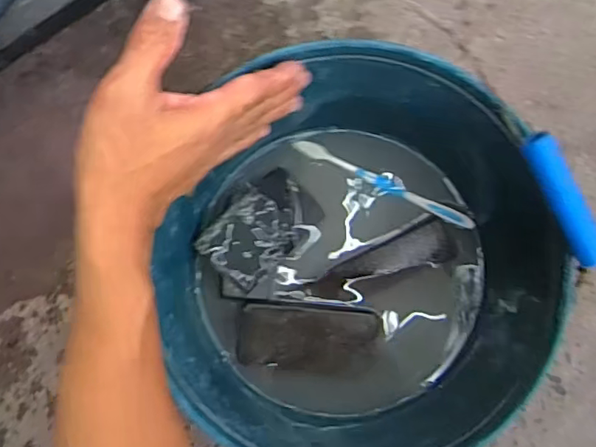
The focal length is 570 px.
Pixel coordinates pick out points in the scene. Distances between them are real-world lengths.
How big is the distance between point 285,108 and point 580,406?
525mm

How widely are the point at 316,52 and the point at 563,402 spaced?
53.2 centimetres

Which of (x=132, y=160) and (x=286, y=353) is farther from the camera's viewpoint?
(x=286, y=353)

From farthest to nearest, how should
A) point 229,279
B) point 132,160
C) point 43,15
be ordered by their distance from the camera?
point 43,15, point 229,279, point 132,160

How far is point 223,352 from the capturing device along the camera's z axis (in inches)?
20.66

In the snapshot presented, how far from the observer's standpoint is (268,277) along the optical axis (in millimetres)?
531

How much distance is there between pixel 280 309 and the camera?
1.745 feet

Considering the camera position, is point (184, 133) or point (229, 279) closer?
point (184, 133)

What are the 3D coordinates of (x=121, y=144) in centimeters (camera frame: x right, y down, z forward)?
(-10.0, -4.5, 32.5)

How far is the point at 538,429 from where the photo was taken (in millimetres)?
693

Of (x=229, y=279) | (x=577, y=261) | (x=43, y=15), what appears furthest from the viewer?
(x=43, y=15)

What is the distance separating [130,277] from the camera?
0.34 meters

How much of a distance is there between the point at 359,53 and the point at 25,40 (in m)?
0.38

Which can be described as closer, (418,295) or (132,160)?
(132,160)

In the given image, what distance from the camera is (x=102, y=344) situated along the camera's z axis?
33.7cm

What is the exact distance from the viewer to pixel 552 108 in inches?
27.86

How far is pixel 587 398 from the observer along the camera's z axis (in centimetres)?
68.5

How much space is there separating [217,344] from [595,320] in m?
0.47

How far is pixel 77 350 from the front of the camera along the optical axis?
1.103 ft

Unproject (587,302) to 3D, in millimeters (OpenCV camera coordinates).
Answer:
(355, 97, 705)

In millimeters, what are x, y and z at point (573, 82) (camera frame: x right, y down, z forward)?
(341, -175, 711)

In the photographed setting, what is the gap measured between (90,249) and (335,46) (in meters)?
0.22

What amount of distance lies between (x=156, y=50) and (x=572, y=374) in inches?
24.03
